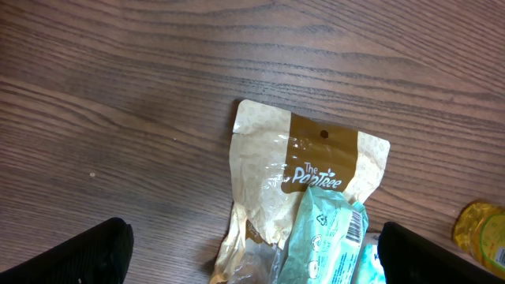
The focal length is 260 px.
> If the gripper moves 7 inches in the direction it points, is it still short of the cream-and-brown snack bag near column 293, row 152, or not?
no
> After going 1 inch forward, am I still short of the teal packet near column 330, row 227?
yes
> left/right distance from the fingertips to the teal packet near column 330, row 227
(in inches)
2.4 right
> How far is the cream-and-brown snack bag near column 293, row 152 displaced sideways from the gripper fingers in inches?
1.3 right
